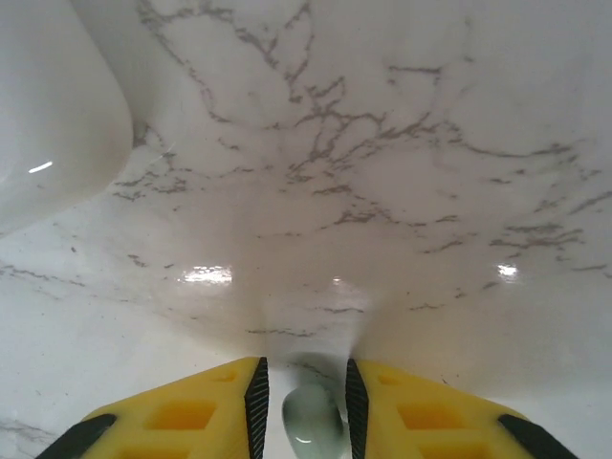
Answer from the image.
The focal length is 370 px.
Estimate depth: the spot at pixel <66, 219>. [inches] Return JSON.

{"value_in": 3.3}

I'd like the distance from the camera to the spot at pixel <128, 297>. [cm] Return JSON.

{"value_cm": 9.3}

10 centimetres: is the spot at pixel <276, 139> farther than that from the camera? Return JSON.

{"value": false}

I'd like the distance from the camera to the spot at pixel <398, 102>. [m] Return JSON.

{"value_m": 0.060}

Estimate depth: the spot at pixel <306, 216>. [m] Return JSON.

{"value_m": 0.074}

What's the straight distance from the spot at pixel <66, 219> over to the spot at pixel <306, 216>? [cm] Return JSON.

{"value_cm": 5.6}

